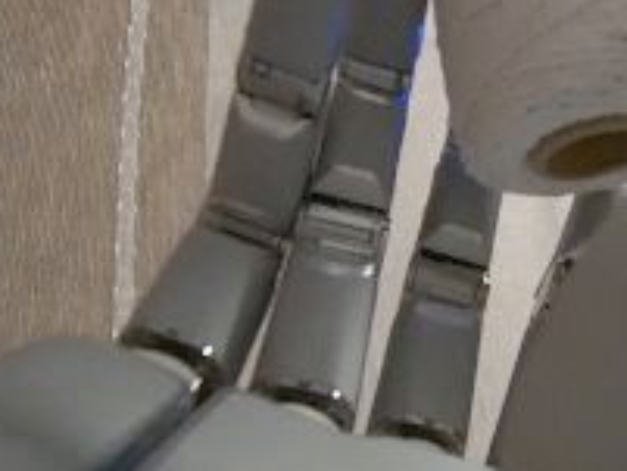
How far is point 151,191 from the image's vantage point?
52.5cm

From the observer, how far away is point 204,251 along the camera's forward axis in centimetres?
10.6

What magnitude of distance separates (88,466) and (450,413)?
6.5cm

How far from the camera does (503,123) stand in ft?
0.343

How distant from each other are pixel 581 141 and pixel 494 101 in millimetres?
18

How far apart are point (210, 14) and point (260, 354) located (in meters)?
0.564

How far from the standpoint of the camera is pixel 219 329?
0.099 metres

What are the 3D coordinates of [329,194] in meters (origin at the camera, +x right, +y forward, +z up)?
(0.004, 0.114, 0.006)

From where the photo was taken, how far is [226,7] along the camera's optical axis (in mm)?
640

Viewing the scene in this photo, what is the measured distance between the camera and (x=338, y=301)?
0.361 ft

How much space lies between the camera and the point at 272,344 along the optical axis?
0.105m

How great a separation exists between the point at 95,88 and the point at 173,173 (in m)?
0.082

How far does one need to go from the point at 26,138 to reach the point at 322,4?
0.449 metres

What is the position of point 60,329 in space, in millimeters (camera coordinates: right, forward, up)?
(-145, 460, -54)

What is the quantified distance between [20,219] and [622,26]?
17.77 inches

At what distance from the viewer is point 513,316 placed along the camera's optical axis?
22.00 inches

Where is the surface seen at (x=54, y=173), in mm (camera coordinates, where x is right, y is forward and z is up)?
(-164, 513, 37)

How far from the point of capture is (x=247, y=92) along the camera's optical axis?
0.378 ft
